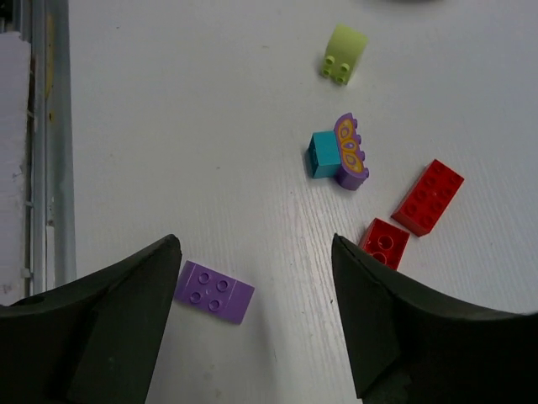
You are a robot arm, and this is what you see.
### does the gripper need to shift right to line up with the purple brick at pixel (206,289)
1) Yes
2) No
2) No

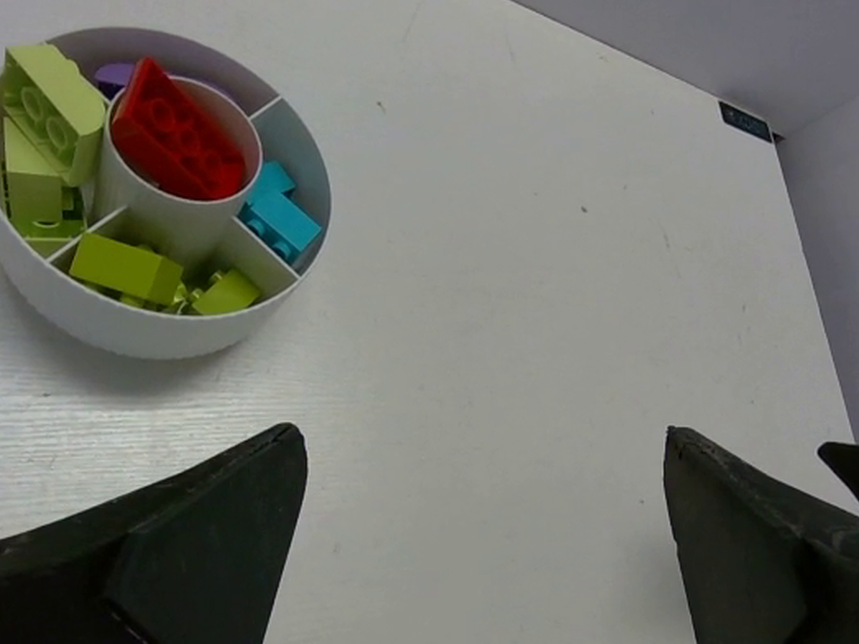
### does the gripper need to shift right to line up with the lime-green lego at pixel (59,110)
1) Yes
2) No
2) No

